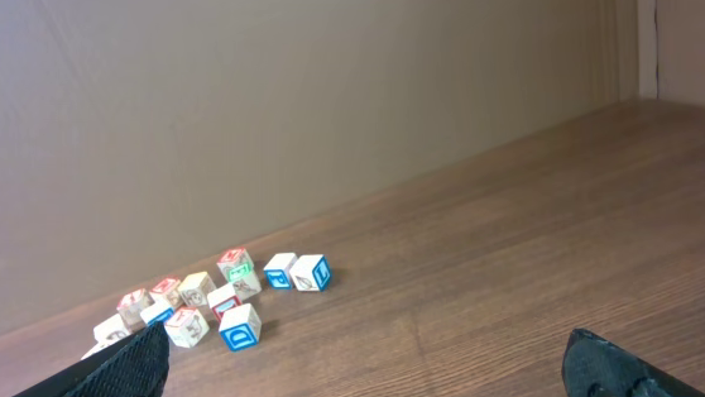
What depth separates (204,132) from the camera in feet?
1.901

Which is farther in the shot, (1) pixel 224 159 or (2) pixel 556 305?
(1) pixel 224 159

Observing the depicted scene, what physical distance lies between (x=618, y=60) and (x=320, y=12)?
467mm

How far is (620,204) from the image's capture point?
41.4 centimetres

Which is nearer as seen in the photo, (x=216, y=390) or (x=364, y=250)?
(x=216, y=390)

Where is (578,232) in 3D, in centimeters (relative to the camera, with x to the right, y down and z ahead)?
(22.4, 3.3, 39.8)

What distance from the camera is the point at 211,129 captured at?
1.901 feet

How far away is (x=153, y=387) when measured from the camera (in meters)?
0.090

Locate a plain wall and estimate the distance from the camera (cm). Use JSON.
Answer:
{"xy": [282, 97], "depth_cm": 57.7}

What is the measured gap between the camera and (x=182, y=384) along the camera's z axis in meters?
0.398

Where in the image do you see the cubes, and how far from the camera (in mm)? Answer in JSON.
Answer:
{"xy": [198, 291], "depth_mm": 508}

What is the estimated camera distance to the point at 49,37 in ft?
1.684

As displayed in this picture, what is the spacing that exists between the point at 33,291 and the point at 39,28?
380 mm

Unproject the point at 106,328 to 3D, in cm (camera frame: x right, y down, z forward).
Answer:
(-28.7, 15.2, 48.6)

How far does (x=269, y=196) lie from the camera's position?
627 mm

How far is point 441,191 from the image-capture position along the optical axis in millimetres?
572

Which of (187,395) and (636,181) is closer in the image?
(187,395)

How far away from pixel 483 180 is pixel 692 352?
334mm

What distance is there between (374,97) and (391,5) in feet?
0.410
